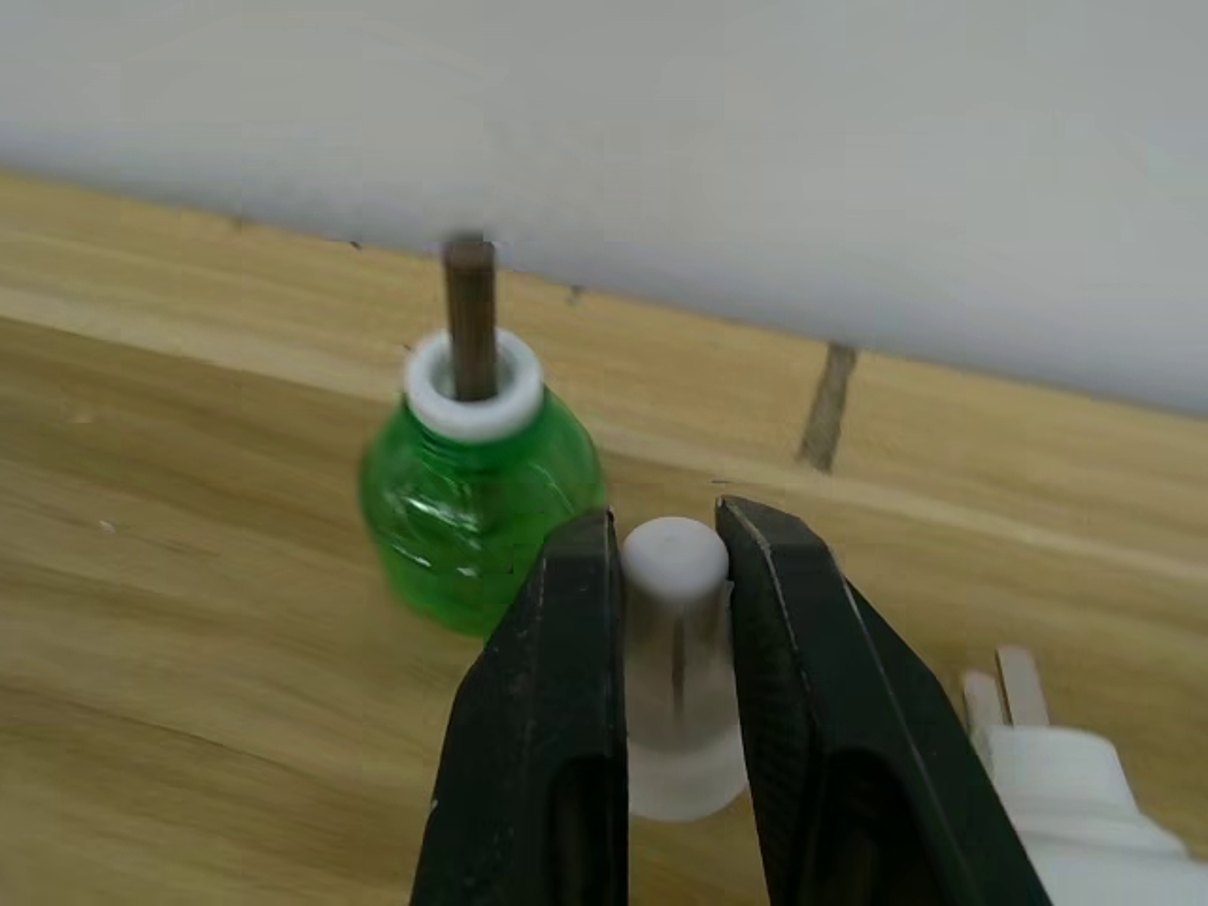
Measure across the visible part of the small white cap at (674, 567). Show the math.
True size ~ 1.1 cm
Opposite edges: (674, 518), (674, 603)
Size in the image = 603 - 518 = 85 px
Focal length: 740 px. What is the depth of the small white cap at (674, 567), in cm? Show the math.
Depth = focal length * true size / size in the image = 740 * 1.1 / 85 = 9.6 cm
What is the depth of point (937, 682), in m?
0.066
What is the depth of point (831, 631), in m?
0.068
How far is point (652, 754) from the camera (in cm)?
10.1
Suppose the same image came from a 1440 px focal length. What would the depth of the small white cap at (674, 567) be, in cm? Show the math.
Depth = focal length * true size / size in the image = 1440 * 1.1 / 85 = 18.6 cm
